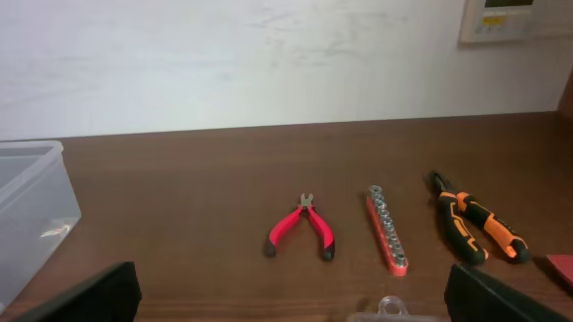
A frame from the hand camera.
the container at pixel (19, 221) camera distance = 0.29 m
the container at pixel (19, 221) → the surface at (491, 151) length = 0.61 m
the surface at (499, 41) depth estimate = 0.56 m
